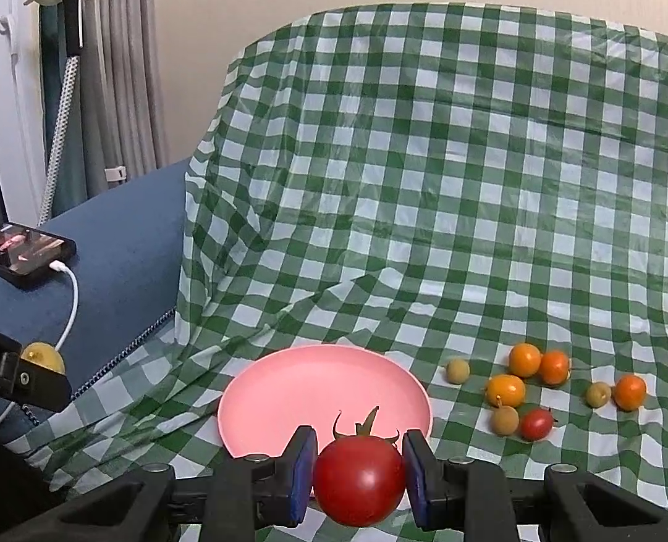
Need depth of the point at 596,257 from the camera. Answer in a sentence.
Answer: The point at 596,257 has a depth from the camera of 605 millimetres.
From where the camera is, is the point at 299,259 the more distant one compared to the point at 68,447? Return a boolean.
Answer: True
So how far away from us is the point at 404,14 in this picture? Answer in a sentence.
Answer: As far as I can tell, the point at 404,14 is 698 millimetres from the camera.
